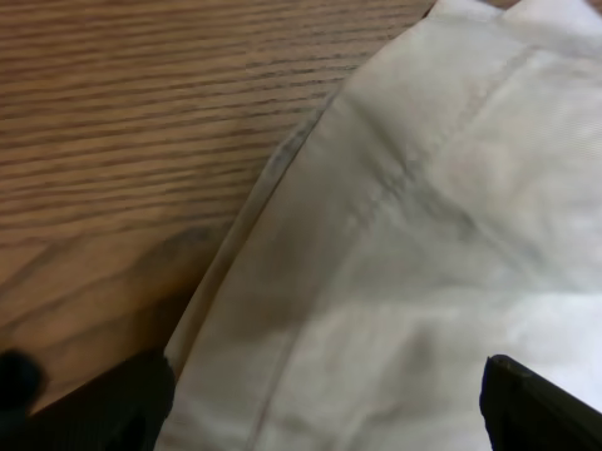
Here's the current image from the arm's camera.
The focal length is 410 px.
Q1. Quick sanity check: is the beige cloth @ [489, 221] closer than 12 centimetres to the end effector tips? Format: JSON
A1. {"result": true}

